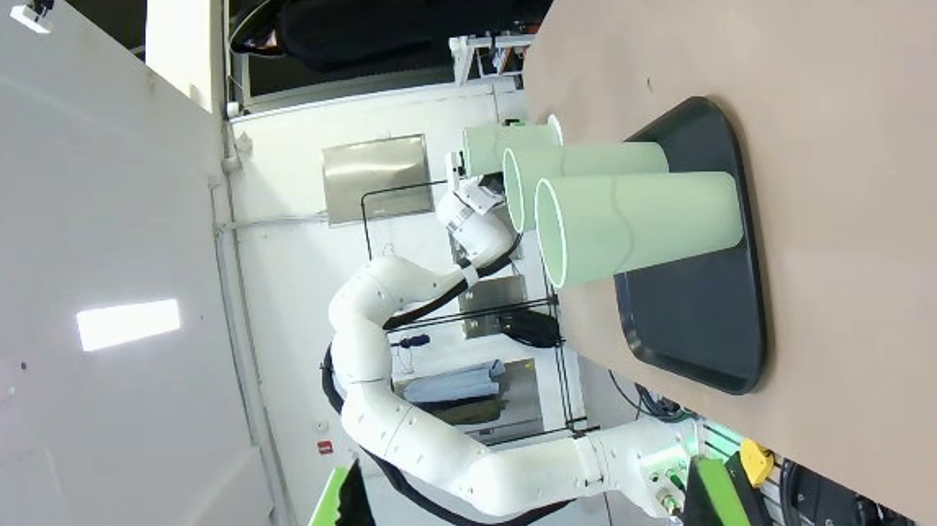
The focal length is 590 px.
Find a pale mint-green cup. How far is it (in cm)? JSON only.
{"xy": [604, 224], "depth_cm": 42.1}
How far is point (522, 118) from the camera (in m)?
4.28
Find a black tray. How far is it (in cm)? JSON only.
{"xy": [692, 311], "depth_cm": 58.3}
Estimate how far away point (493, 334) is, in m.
4.32
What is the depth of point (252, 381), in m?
4.06
